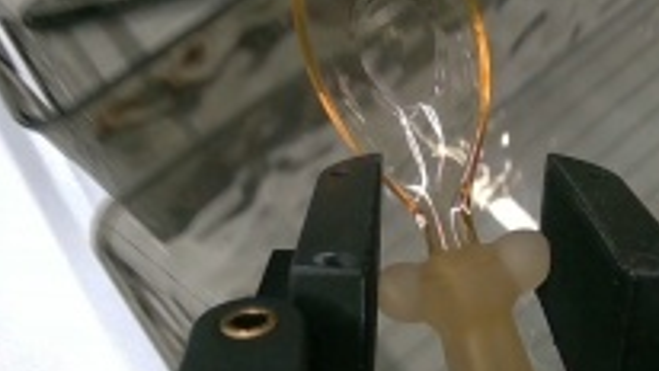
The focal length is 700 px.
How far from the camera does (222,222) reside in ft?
0.812

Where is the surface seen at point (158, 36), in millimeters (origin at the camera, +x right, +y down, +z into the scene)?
(-71, -63, 298)

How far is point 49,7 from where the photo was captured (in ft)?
1.051

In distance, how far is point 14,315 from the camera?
252mm

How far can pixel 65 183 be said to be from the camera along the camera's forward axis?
0.273 m

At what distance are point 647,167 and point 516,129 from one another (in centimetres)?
4.5

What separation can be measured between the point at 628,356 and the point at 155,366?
0.605ft

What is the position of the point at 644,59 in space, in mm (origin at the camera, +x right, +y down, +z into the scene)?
(112, -45, 236)

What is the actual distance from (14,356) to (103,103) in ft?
0.350

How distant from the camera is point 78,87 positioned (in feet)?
0.968

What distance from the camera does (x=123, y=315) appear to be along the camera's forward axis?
24.1 cm

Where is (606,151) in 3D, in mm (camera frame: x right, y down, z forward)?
(92, -11, 223)

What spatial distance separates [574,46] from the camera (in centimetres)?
24.5

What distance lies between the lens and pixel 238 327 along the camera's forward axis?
70 millimetres

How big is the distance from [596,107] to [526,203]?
0.144ft

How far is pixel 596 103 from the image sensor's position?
233mm
